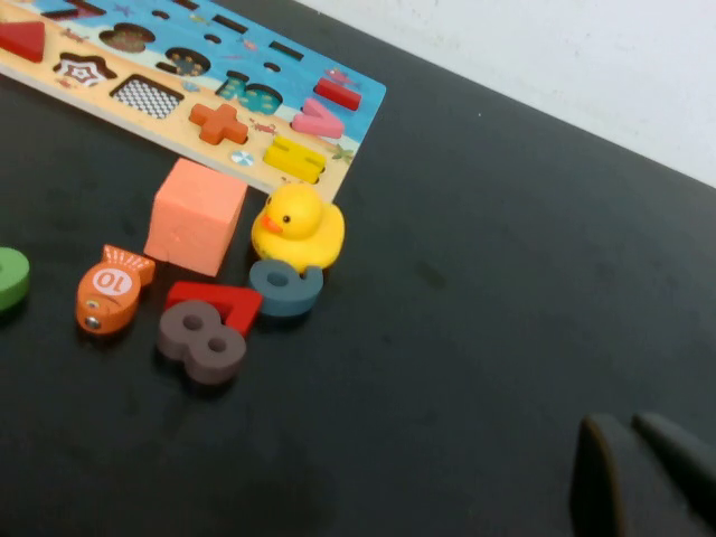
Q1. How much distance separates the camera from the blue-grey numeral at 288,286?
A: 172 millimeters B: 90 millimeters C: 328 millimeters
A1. C

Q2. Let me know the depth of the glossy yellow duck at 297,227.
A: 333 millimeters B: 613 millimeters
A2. A

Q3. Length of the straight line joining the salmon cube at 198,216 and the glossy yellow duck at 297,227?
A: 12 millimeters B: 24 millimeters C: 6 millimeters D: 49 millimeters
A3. D

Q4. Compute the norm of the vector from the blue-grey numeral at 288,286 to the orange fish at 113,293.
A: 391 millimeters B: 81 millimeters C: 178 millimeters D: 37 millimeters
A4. B

